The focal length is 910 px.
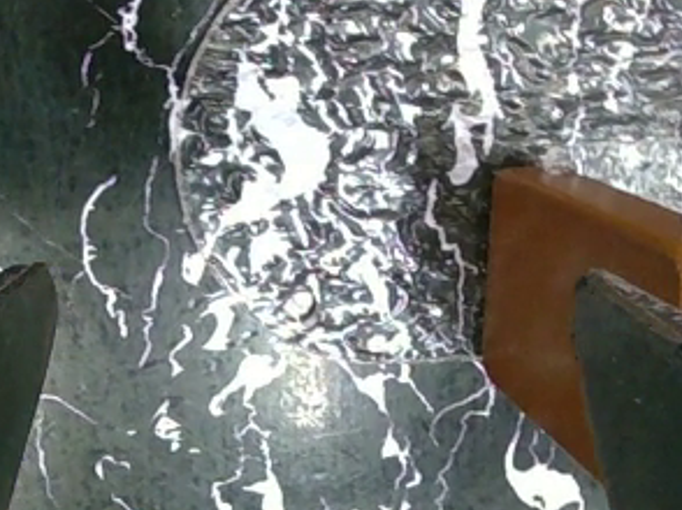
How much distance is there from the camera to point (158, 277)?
223 millimetres

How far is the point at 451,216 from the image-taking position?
9.57 inches

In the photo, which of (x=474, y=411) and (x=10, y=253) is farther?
(x=474, y=411)

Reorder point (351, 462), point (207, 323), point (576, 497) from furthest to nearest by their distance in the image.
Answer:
point (576, 497) > point (351, 462) > point (207, 323)

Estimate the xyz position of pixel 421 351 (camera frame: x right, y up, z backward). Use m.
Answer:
(0.022, -0.026, -0.253)

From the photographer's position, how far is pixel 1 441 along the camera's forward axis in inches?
5.03

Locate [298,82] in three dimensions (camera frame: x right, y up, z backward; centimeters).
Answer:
(-1.1, 4.2, -21.9)

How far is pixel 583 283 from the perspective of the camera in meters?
0.146

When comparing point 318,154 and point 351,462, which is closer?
point 318,154

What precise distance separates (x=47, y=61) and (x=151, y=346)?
7.5 centimetres

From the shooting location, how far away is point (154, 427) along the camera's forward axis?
0.236 m

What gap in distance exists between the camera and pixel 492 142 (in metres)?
0.240

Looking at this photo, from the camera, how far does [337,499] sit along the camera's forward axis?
260mm

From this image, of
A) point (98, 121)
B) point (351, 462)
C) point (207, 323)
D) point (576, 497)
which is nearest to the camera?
point (98, 121)

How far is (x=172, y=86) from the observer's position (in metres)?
0.210

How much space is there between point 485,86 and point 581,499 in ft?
0.445

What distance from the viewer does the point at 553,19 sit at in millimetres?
235

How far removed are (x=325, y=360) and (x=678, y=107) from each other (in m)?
0.122

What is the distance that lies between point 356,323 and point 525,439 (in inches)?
2.72

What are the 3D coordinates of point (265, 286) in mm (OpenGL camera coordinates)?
(-19, -8, -233)

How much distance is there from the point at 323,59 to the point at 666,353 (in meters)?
0.130

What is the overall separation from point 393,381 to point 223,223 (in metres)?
0.067

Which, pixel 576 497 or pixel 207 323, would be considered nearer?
pixel 207 323
